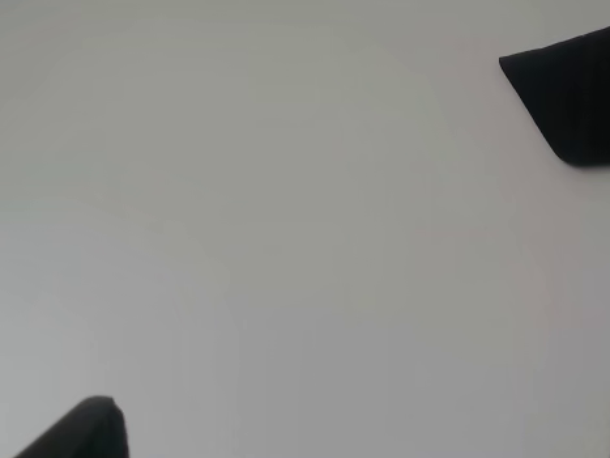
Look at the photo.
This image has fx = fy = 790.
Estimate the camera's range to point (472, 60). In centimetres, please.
49.9
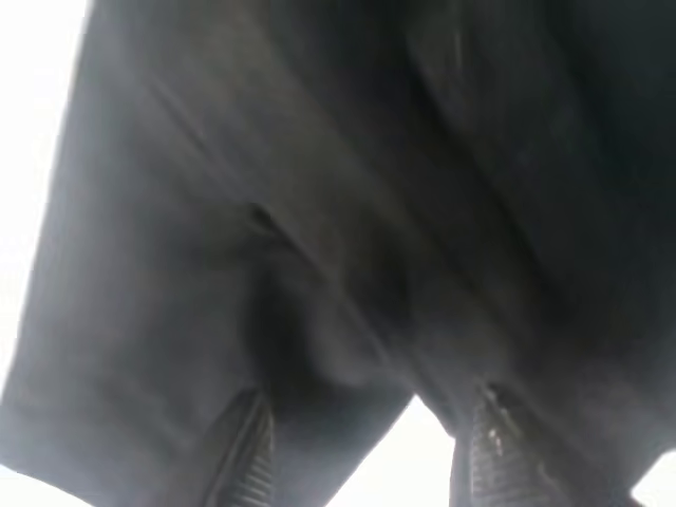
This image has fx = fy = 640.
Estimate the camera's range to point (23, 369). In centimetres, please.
18.4
